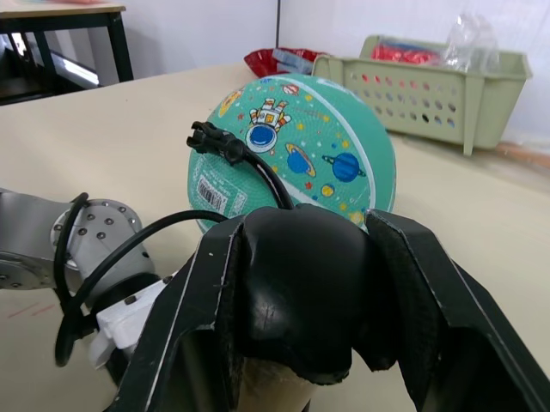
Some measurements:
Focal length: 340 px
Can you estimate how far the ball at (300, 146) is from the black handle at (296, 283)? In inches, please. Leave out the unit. 6.5
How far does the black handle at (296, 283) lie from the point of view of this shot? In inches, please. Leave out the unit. 2.7
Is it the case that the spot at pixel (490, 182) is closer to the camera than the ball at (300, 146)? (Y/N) N
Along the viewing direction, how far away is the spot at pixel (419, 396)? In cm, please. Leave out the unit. 6.5
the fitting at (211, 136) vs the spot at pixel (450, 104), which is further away spot at pixel (450, 104)
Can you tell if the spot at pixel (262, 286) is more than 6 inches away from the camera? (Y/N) N
